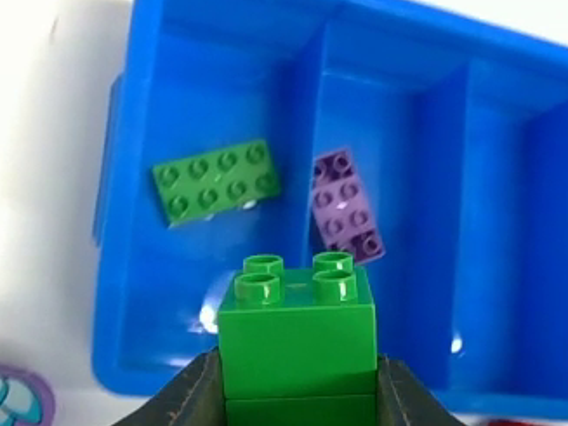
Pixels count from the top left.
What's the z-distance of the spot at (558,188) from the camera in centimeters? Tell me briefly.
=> Close to 40.3 cm.
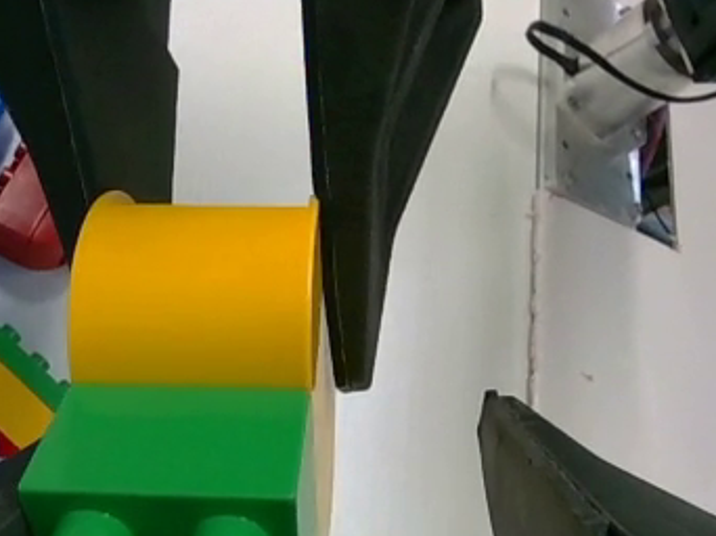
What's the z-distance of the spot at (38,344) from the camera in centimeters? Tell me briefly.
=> Close to 35.4 cm.
